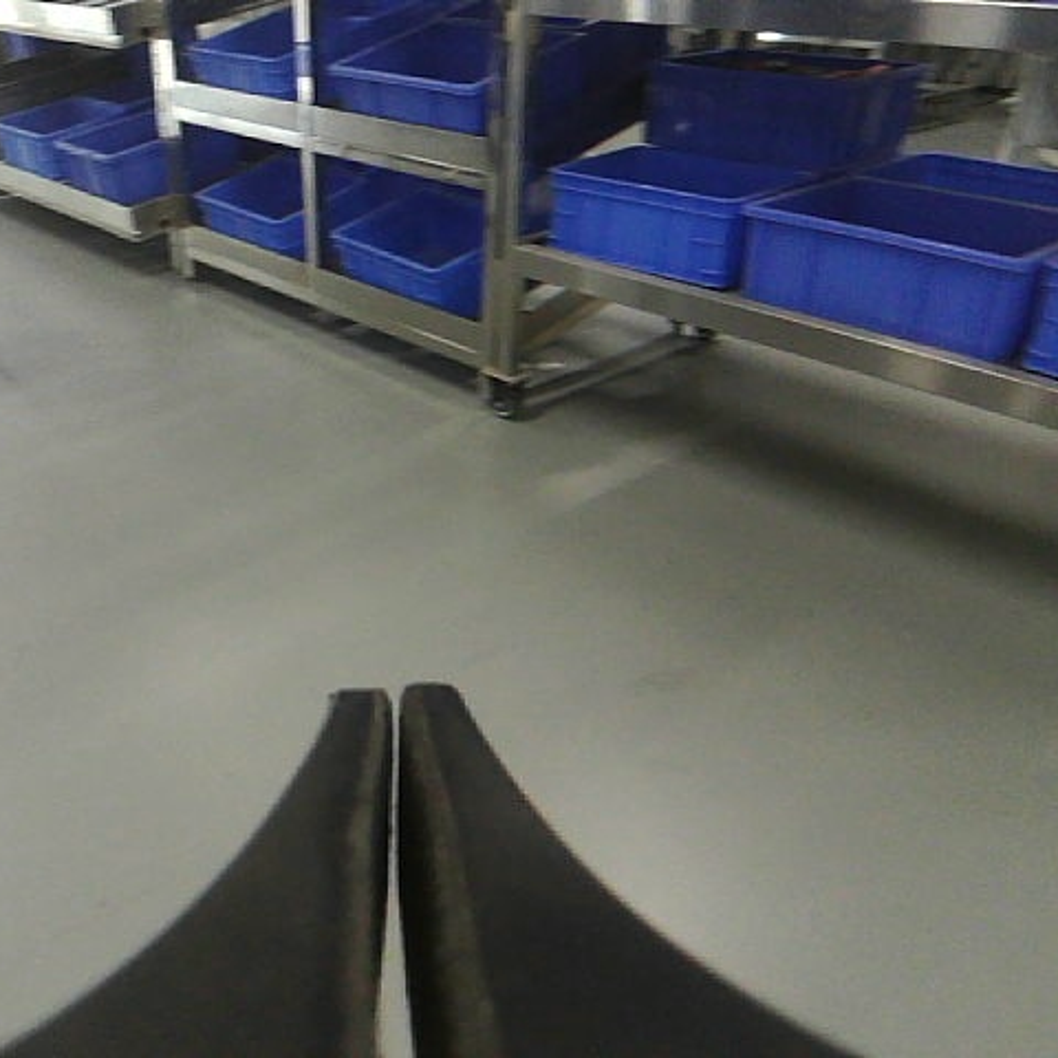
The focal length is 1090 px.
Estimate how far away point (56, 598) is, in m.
1.751
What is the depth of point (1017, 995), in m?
1.151
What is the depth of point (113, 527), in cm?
194.1
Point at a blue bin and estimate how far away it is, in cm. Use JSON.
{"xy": [929, 265], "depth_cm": 170.7}
